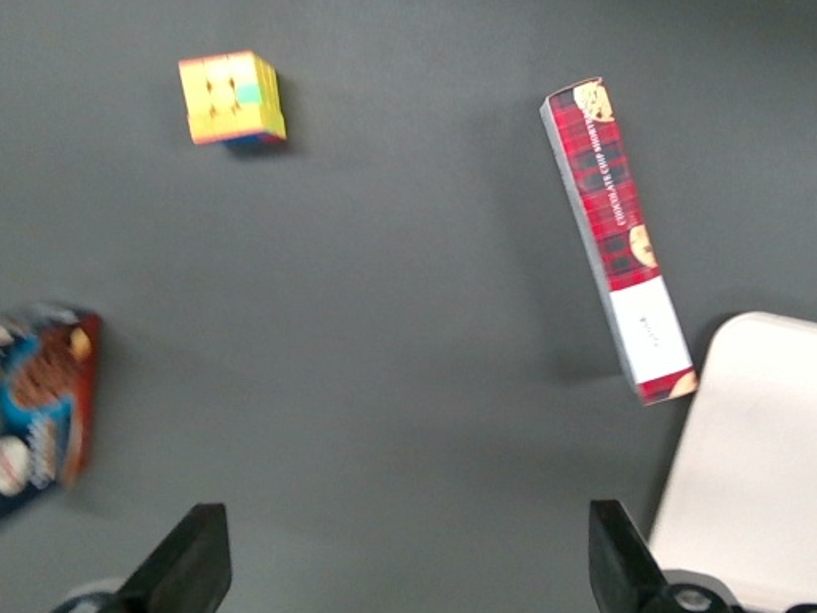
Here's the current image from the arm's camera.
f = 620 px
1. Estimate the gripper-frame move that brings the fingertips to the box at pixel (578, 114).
right: 0.102 meters, up: 0.138 meters, forward: 0.286 meters
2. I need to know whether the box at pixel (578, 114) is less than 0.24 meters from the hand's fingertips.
no
